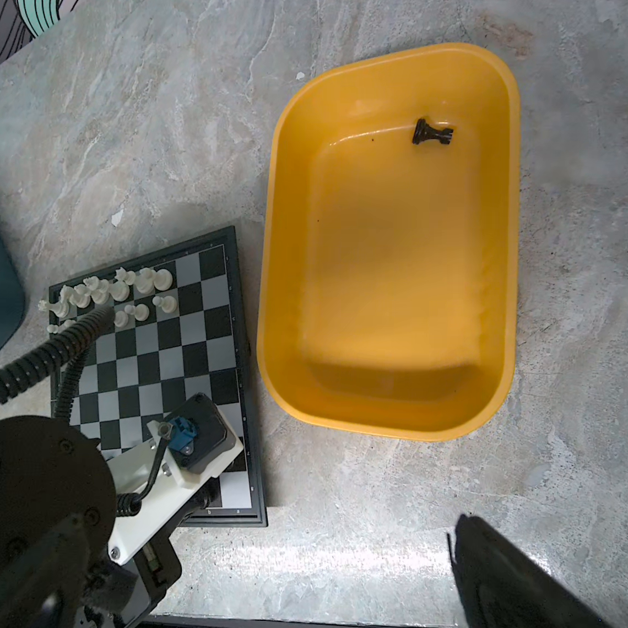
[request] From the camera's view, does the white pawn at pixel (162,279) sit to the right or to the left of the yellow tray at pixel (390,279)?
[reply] left
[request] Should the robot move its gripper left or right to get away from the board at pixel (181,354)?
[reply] right
